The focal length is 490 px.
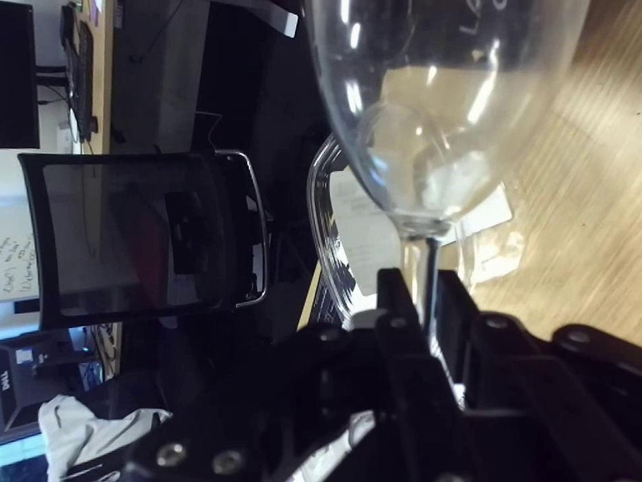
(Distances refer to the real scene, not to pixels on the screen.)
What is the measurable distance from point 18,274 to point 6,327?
1091 mm

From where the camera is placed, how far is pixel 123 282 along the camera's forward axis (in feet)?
5.07

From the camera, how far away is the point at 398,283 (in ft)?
0.51

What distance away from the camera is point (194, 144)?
11.402 feet

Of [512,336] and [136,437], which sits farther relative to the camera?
[136,437]

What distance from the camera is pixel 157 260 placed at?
165.2 cm

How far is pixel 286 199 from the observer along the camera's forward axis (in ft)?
8.85

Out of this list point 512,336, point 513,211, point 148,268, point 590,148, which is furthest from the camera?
point 148,268

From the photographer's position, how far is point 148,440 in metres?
0.09

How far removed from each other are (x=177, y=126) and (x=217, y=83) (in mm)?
427

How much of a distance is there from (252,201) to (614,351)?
2.06 metres

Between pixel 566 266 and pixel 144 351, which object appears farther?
pixel 144 351

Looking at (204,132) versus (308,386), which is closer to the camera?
(308,386)

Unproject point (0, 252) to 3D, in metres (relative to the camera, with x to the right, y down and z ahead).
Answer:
(-1.568, 0.058, 2.447)

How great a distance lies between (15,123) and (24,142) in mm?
95

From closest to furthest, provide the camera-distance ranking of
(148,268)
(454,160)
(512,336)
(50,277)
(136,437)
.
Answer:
1. (512,336)
2. (454,160)
3. (50,277)
4. (148,268)
5. (136,437)

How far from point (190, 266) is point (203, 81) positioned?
182.5cm

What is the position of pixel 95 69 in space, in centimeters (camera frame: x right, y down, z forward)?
(-95.5, -72.6, 211.6)

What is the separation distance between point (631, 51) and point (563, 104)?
0.06 m

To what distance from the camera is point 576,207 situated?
0.38 metres

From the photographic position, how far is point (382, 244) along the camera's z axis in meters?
0.52

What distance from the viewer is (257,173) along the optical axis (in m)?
2.98

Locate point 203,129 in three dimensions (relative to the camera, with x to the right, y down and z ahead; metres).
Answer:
(-0.805, -0.765, 3.399)
